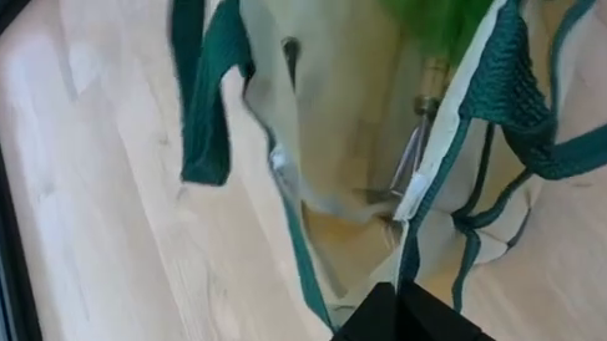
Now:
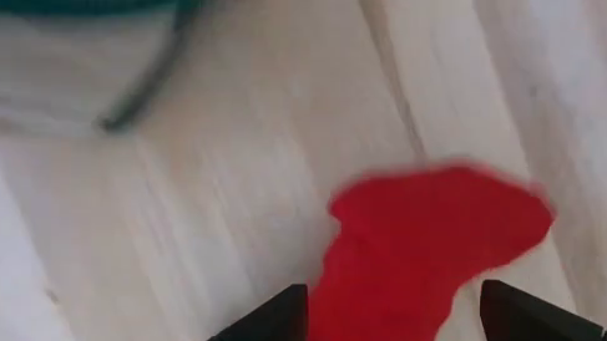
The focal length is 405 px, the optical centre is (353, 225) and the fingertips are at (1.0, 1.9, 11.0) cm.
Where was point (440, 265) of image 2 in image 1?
out of view
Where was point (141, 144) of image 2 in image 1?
[512, 269]
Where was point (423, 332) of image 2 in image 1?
out of view
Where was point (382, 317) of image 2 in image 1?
out of view
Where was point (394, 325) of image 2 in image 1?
out of view
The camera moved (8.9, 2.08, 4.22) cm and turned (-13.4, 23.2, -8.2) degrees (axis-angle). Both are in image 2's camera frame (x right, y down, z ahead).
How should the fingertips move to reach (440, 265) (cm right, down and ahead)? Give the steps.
Same point in image 1: out of view, so can't triangulate
Depth by eye ~ 13.8 cm
Right of the camera = (x - centre x) * depth / focal length = (440 - 353) * 13.8 / 405 = 3.0 cm
Down from the camera = (y - centre y) * depth / focal length = (265 - 225) * 13.8 / 405 = 1.4 cm
From the fingertips = (right, down, depth) - fingertips = (3.0, 1.4, 13.8) - (1.0, 1.9, 11.0) = (2.0, -0.5, 2.8) cm
Between the fingers? no
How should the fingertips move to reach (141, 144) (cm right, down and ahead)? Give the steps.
Same point in image 1: (512, 269)
Lens distortion: small
With the camera's turn undone = (512, 269) rotated by (13.4, -23.2, 8.2) degrees = (340, 182)
Shift in x = 340 - 141 = 199 px
Pixels from centre = 340 - 353 = -13 px
Depth = (focal length * move right - pixels from centre * move ahead) / shift = (405 * 8.9 - (-13) * 4.22) / 199 = (3604.5 - (-54.86)) / 199 = 3659.36 / 199 = 18.4 cm
Right of the camera = (x - centre x) * depth / focal length = (141 - 353) * 18.4 / 405 = -9.6 cm
Down from the camera = (y - centre y) * depth / focal length = (144 - 225) * 18.4 / 405 = -3.7 cm
From the fingertips = (right, down, depth) - fingertips = (-9.6, -3.7, 18.4) - (1.0, 1.9, 11.0) = (-10.6, -5.6, 7.4) cm
Between the fingers? no
